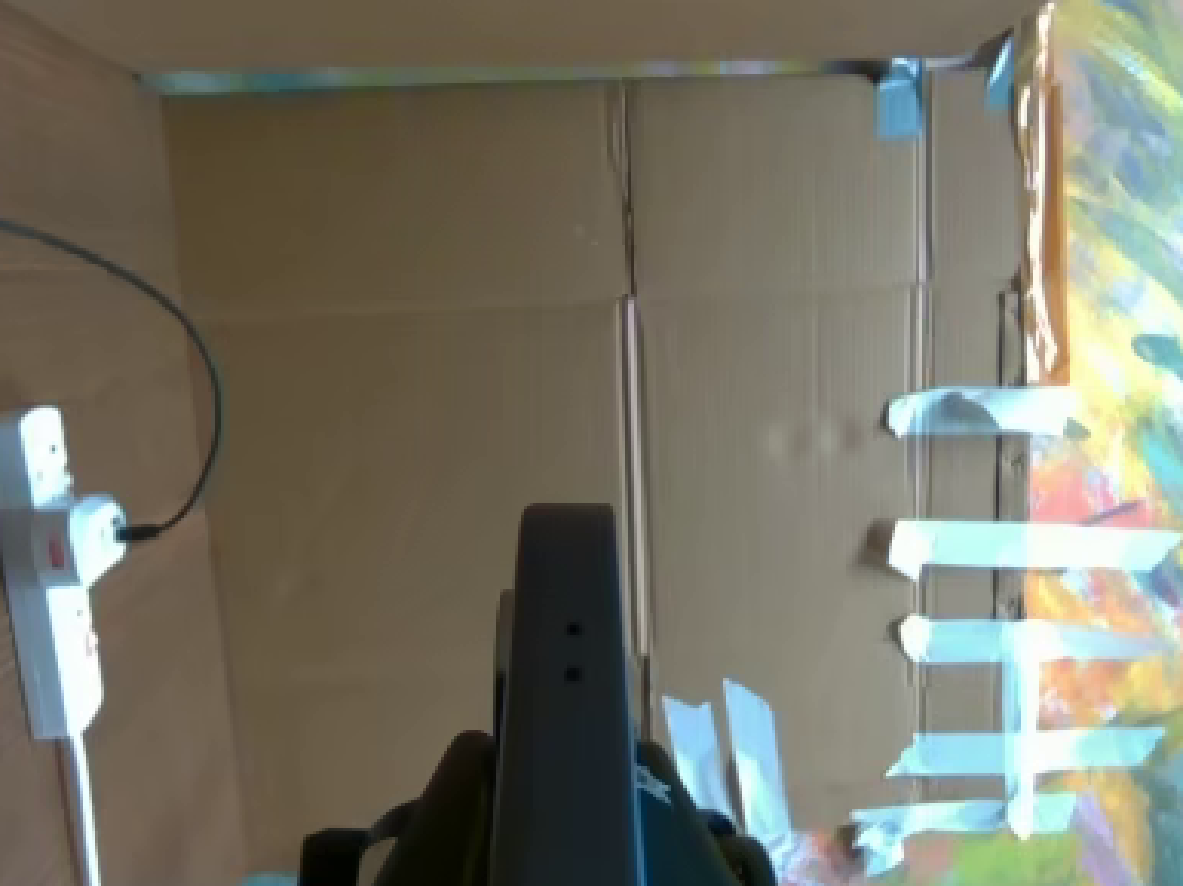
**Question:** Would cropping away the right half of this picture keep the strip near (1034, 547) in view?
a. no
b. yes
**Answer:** a

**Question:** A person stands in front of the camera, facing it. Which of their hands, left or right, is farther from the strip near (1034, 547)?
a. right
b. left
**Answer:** a

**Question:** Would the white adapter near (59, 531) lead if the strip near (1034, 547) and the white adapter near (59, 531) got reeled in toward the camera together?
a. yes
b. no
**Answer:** a

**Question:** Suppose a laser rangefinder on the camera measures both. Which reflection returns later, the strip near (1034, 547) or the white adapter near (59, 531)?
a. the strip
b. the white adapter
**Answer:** a

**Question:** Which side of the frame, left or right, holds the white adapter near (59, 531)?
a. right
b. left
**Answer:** b

